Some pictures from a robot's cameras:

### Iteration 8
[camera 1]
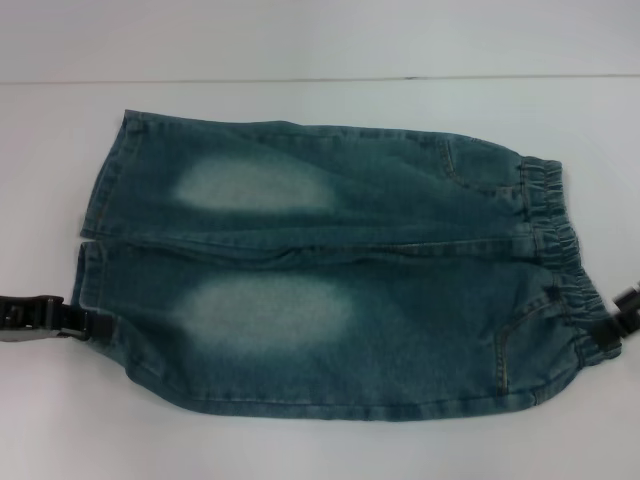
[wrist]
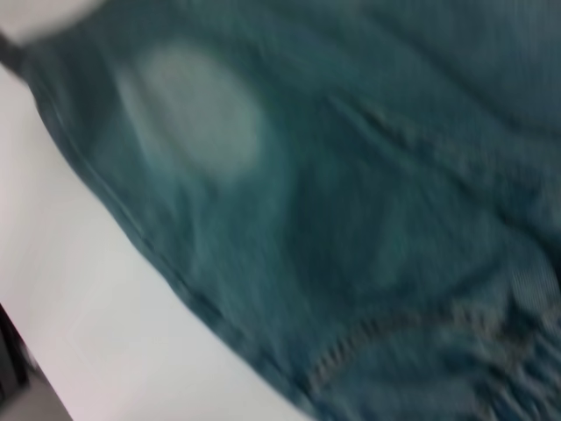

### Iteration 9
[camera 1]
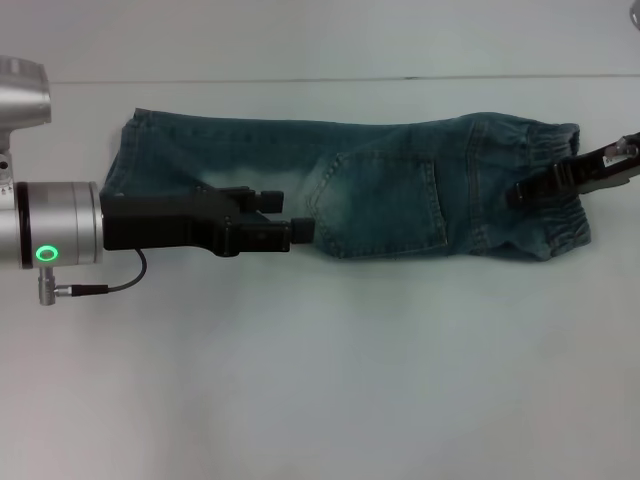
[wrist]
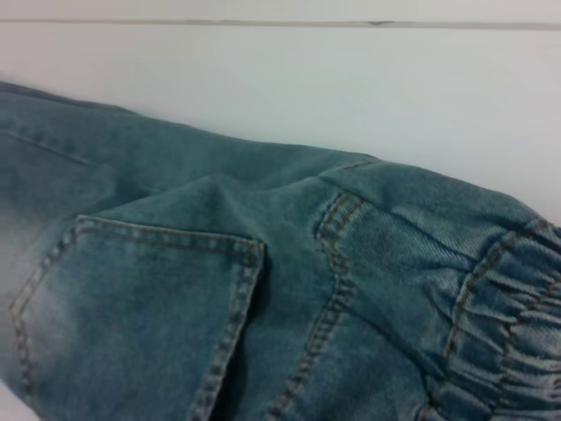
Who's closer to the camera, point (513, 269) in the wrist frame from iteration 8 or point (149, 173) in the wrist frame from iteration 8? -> point (513, 269) in the wrist frame from iteration 8
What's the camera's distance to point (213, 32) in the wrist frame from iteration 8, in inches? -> approx. 16.9 inches
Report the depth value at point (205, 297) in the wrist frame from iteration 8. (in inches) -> approx. 13.8 inches
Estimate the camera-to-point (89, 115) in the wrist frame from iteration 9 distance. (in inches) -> approx. 15.2 inches
